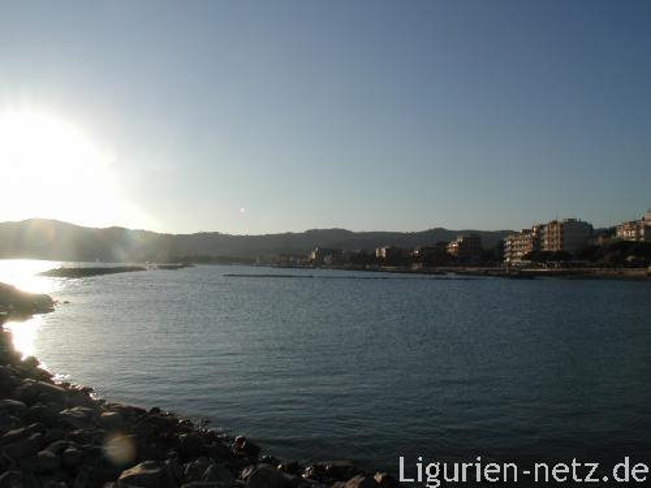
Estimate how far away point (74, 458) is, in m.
8.125
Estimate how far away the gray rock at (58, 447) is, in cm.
844.1
